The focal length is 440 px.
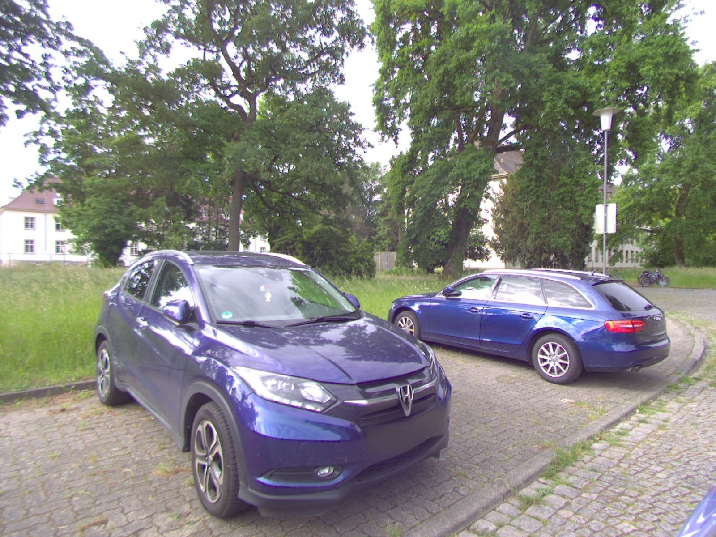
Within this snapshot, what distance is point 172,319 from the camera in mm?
3275

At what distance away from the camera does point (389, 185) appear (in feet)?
98.8

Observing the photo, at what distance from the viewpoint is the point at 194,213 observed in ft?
140

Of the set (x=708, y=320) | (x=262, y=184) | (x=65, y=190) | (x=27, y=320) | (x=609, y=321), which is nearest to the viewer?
(x=609, y=321)

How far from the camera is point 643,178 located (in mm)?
47661

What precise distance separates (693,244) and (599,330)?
5016cm

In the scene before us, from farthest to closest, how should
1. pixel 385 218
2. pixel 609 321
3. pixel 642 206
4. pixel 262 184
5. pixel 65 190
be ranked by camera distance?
pixel 385 218 > pixel 642 206 > pixel 65 190 > pixel 262 184 > pixel 609 321

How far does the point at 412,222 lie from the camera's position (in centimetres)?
2578

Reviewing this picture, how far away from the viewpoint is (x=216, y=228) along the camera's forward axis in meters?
43.9

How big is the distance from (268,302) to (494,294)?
355 centimetres

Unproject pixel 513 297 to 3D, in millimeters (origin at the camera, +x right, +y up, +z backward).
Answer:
(2322, -410, -6536)

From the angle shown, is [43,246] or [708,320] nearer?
[708,320]

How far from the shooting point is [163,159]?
20.3 metres

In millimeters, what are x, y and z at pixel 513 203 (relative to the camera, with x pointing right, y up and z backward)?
(15239, 6061, -42707)

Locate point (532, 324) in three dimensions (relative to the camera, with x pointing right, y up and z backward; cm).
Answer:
(242, -75, -607)

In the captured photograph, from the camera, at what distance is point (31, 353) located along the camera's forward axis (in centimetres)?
554

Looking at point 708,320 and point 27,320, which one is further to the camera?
point 708,320

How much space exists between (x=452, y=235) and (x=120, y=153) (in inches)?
695

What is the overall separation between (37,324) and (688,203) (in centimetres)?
5816

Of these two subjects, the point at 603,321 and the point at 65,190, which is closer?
the point at 603,321

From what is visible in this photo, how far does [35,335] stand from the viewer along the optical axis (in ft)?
18.4

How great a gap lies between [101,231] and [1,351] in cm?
4077

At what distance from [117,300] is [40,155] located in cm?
4888
